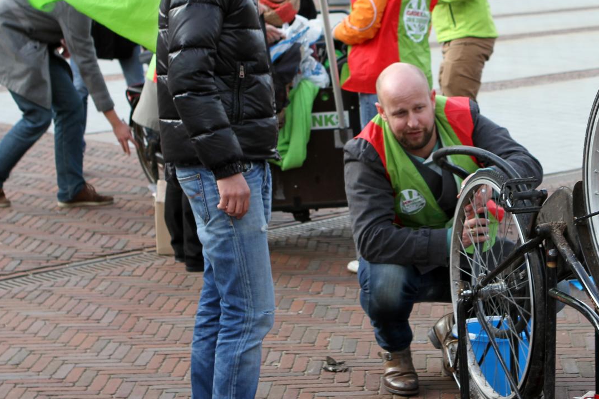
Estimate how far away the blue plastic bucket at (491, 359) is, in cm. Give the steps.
Edges: (499, 315), (500, 395)
Real size ≈ 25.2 cm
Size in the image = √((500 − 499)² + (395 − 315)²) = 80 px
Focal length ≈ 1210 px
Depth = focal length × real size / size in the image = 1210 × 25.2 / 80 = 381.1 cm
